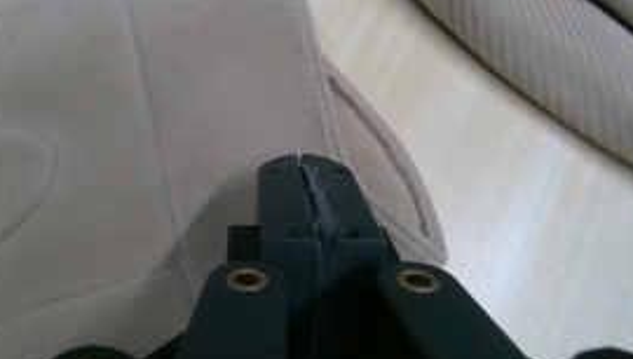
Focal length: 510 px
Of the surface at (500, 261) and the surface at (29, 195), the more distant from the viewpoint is the surface at (500, 261).
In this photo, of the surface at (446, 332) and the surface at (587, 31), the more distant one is the surface at (587, 31).
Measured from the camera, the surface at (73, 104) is 9.8 cm away.
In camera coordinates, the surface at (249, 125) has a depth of 11.0 cm.
